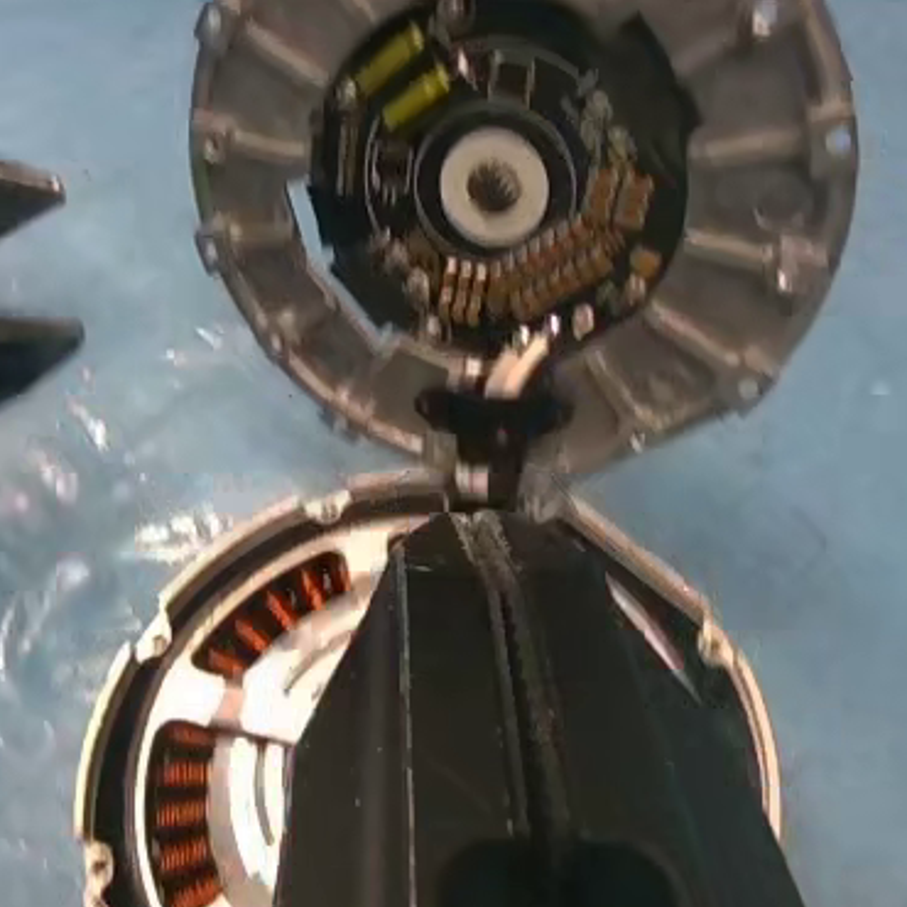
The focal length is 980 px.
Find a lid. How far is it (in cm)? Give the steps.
Position in the image: (520, 101)
Opposite edges: (194, 159), (856, 159)
Span in the image = 856 - 194 = 662 px
Real span: about 8.5 cm
Distance = focal length * real span / span in the image = 980 * 8.5 / 662 = 12.6 cm
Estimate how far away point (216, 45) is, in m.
0.129
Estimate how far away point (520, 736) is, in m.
0.065
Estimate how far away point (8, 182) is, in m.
0.226
